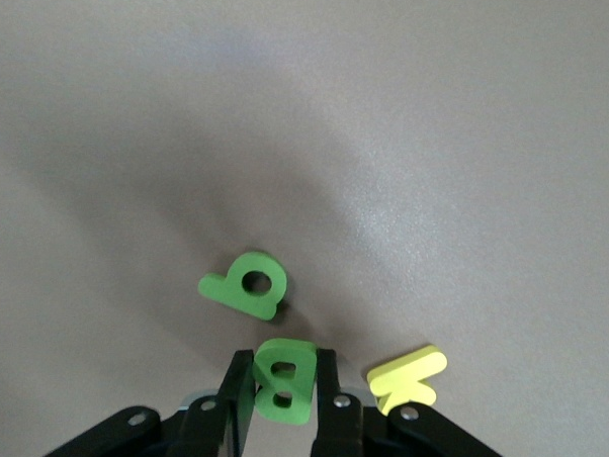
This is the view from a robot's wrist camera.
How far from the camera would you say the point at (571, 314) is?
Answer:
Looks like 164mm.
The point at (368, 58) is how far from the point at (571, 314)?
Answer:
Estimated: 137mm.
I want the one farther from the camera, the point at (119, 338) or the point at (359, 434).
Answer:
That's the point at (119, 338).
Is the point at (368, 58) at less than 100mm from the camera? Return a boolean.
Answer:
false
